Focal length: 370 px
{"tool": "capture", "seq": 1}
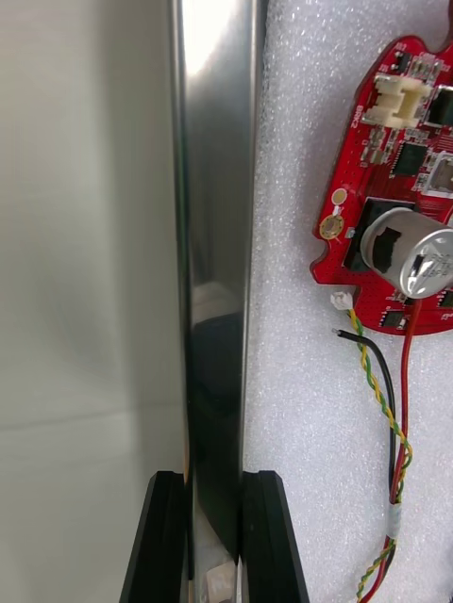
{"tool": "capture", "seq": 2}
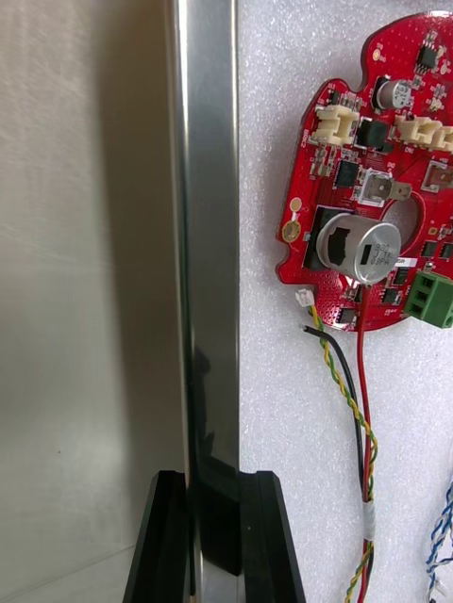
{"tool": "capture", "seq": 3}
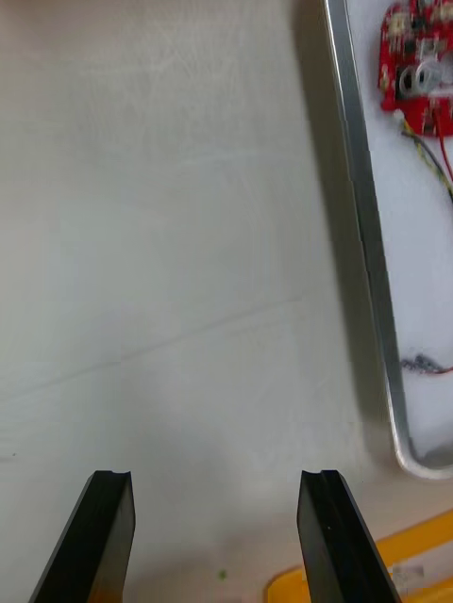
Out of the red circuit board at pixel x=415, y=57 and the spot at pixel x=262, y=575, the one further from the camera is the spot at pixel x=262, y=575.
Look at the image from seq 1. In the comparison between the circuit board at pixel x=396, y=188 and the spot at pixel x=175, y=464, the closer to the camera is the circuit board at pixel x=396, y=188.
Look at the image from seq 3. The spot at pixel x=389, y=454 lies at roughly two hundred eighty millimetres from the camera.
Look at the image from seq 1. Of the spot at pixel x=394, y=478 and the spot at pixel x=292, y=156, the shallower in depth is the spot at pixel x=292, y=156.
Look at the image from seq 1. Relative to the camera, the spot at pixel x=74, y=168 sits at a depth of eighty millimetres.
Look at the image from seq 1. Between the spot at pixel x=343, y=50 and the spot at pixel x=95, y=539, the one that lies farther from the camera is the spot at pixel x=95, y=539.
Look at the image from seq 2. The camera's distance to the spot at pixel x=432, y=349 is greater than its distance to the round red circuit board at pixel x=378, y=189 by fifty-one millimetres.
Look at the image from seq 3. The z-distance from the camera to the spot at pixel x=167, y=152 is two hundred three millimetres.
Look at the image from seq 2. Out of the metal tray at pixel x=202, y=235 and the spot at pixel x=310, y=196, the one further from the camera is the spot at pixel x=310, y=196.
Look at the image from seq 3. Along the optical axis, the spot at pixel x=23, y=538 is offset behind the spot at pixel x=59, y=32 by fifty-five millimetres.
